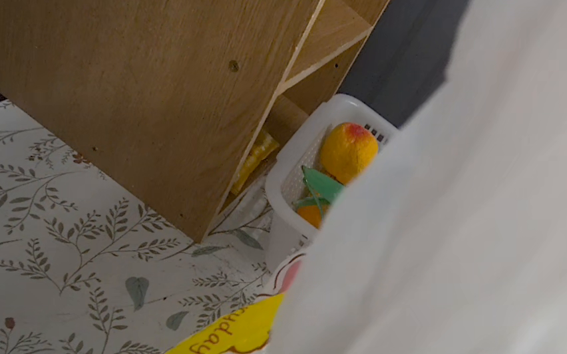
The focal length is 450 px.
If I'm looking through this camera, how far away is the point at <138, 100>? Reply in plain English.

Its depth is about 41.5 centimeters.

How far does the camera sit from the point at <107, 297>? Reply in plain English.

37.4 centimeters.

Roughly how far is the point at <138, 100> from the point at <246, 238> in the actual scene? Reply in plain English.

Roughly 16.1 centimeters.

